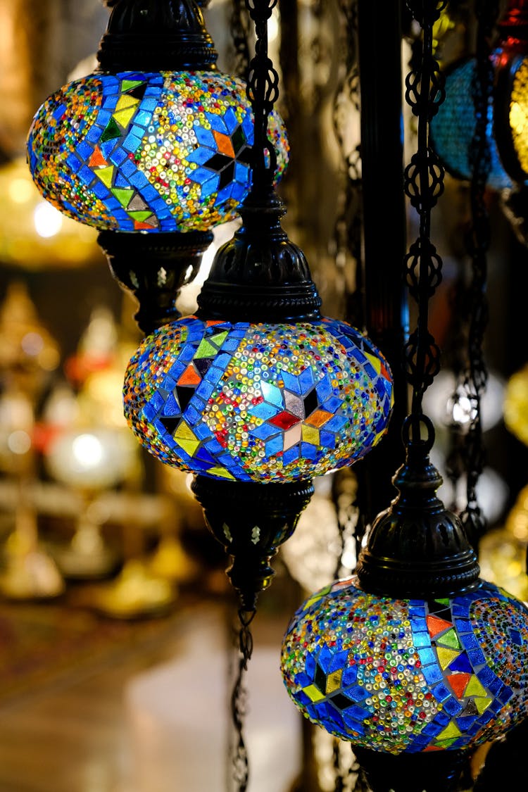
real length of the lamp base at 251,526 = 0.08 m
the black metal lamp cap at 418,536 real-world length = 0.11 m
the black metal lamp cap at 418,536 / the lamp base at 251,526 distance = 0.14 m
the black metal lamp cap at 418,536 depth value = 1.15 m
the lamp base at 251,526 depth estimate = 1.25 m
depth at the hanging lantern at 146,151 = 1.25 m
